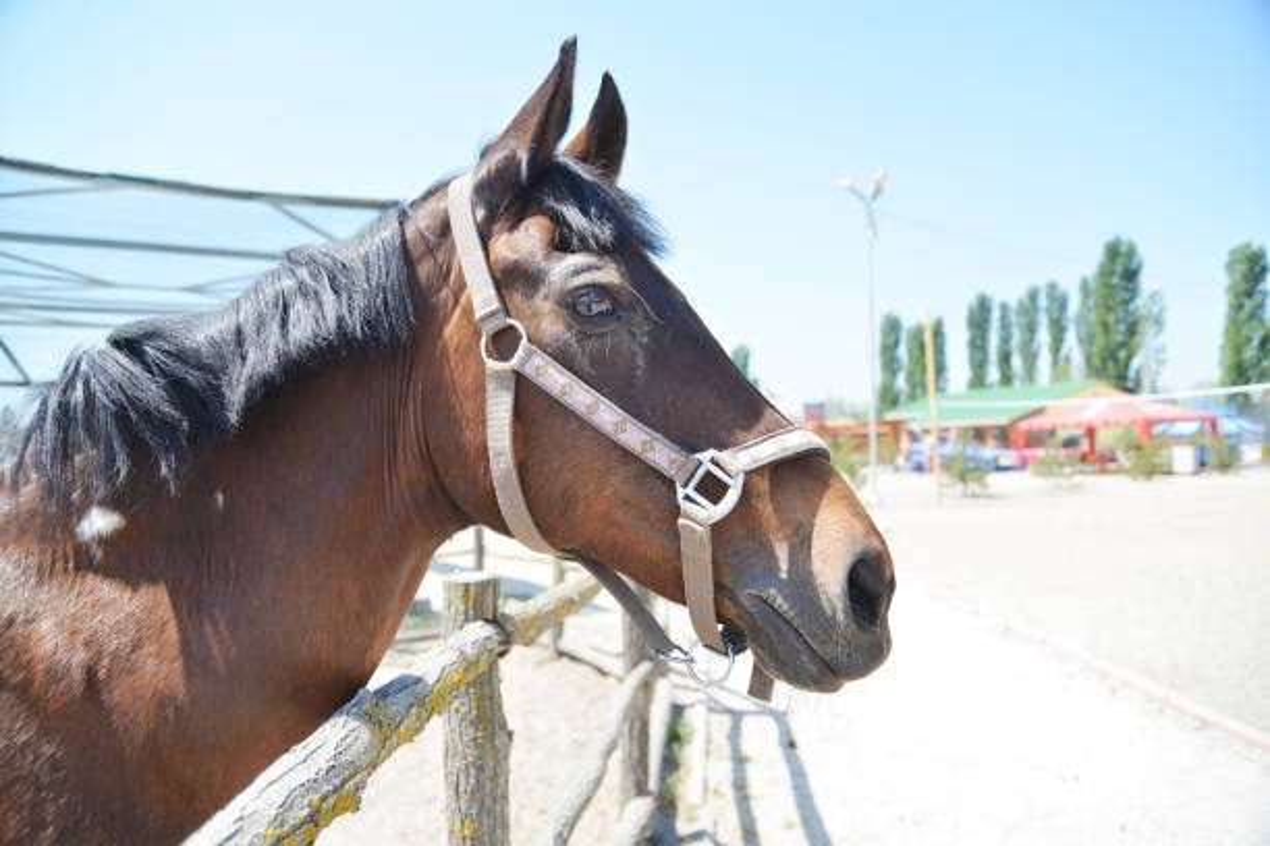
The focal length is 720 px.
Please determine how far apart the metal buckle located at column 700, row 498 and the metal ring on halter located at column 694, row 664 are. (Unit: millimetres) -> 218 millimetres
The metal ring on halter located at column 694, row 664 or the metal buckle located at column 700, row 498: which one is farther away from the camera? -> the metal ring on halter
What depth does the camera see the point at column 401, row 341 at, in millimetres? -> 716 millimetres
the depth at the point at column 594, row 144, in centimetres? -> 84.0 centimetres
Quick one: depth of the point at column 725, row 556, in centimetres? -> 66.2 centimetres
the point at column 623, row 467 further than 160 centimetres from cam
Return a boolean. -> false
